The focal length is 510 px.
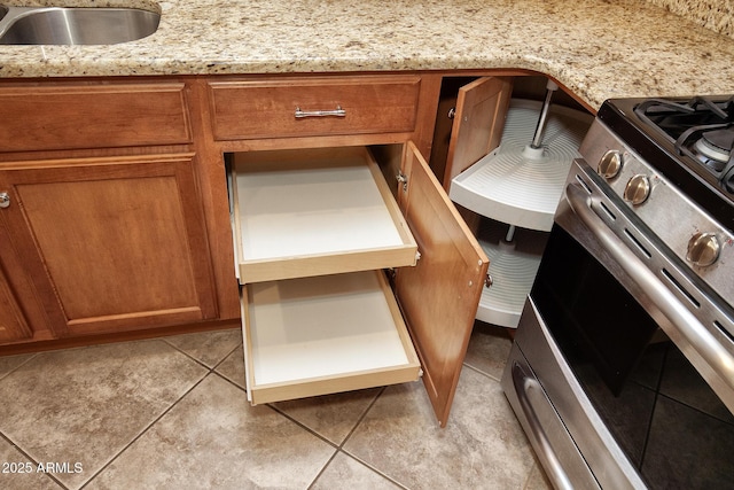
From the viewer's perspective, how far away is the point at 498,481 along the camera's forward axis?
1309 millimetres

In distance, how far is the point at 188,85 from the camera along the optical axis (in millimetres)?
1115

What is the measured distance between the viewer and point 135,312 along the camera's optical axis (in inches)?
56.8

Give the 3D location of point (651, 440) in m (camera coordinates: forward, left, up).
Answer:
(0.89, -0.49, -0.34)

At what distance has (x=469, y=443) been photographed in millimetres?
1388

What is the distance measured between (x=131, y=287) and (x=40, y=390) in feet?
1.34

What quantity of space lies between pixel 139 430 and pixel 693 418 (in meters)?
1.27

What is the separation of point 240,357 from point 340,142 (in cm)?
74

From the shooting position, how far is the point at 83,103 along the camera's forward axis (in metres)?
1.08

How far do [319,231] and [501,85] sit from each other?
0.60 meters

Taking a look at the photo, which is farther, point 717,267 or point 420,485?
point 420,485

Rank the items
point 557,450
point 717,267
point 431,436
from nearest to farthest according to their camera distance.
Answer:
point 717,267 < point 557,450 < point 431,436

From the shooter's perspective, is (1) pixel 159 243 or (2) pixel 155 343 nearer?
(1) pixel 159 243

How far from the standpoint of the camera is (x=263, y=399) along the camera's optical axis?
4.01 ft

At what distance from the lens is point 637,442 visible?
92 centimetres

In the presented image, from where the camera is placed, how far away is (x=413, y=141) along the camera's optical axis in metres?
1.34

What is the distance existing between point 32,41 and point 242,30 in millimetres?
685

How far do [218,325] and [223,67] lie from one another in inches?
33.7

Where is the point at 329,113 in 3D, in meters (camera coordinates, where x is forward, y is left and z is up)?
(1.22, 0.09, 0.31)

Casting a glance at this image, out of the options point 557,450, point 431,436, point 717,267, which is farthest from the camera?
point 431,436

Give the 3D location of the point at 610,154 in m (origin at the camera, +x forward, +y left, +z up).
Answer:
(0.94, -0.45, 0.17)

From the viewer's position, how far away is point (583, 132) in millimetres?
1604
